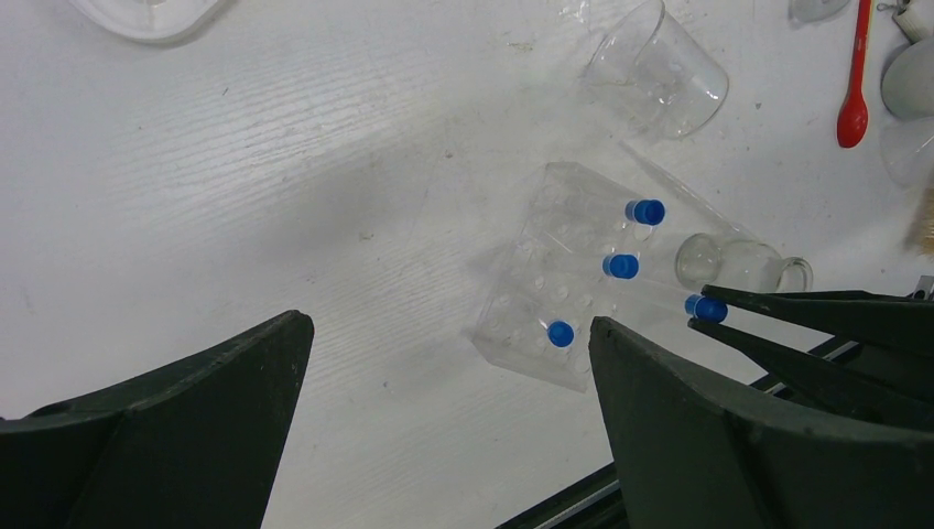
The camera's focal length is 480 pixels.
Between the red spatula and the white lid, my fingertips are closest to the white lid.
